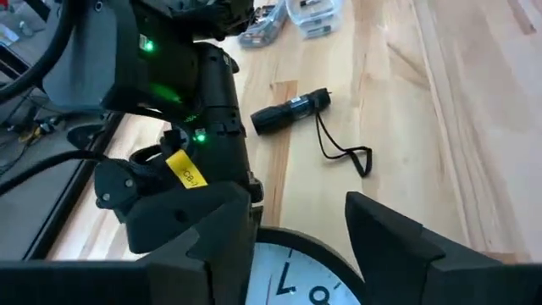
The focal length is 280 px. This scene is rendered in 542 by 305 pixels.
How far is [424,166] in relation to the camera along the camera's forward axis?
12.03 inches

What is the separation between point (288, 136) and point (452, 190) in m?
0.203

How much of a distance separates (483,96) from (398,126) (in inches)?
4.30

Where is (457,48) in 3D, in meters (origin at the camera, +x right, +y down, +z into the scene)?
(0.263, -0.151, 0.386)

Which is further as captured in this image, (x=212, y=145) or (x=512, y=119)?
(x=512, y=119)

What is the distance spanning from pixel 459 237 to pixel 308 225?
0.145 m

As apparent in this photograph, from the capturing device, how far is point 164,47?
0.160 meters

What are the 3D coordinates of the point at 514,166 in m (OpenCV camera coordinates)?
(0.248, 0.012, 0.279)

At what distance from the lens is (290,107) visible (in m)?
0.377

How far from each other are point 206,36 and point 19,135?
261.6cm

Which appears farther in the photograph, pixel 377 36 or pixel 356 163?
pixel 377 36

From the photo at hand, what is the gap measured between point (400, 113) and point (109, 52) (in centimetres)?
32.9

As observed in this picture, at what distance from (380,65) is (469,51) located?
0.118 metres

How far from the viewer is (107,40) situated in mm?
134

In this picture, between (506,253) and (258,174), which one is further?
(258,174)

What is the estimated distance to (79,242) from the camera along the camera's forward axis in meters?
0.378

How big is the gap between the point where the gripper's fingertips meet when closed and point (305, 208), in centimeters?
21.4

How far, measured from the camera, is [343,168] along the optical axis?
1.091 feet

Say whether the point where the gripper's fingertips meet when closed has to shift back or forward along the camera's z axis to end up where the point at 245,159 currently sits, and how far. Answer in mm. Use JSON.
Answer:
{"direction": "forward", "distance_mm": 96}

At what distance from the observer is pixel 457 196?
0.278 m

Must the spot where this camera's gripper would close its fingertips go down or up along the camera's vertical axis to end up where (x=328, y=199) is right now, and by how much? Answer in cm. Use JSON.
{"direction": "down", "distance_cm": 3.3}

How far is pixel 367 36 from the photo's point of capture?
1.490ft

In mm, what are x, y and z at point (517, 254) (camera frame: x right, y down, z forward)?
(214, 88, 238)

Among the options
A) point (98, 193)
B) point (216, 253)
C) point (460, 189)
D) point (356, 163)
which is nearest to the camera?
point (216, 253)

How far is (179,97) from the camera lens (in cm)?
17.9

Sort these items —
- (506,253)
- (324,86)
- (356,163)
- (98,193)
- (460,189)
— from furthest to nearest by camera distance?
(324,86) → (356,163) → (460,189) → (506,253) → (98,193)

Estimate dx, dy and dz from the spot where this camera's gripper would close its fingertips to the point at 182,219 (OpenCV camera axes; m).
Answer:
(-0.063, 0.019, 0.051)
